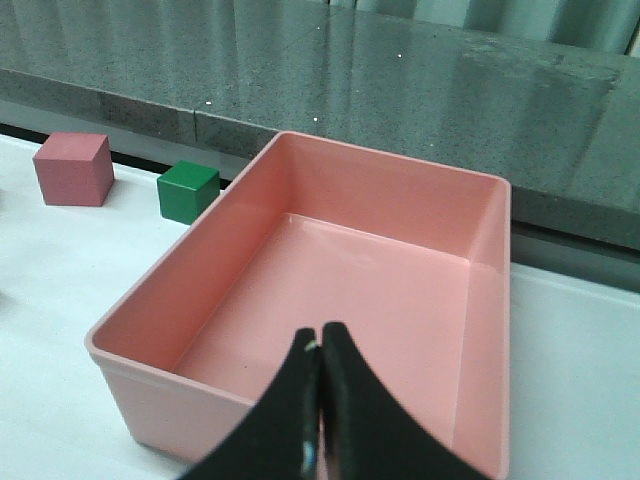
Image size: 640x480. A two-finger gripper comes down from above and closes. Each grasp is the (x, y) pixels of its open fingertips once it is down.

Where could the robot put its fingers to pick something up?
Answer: [[34, 183], [115, 158]]

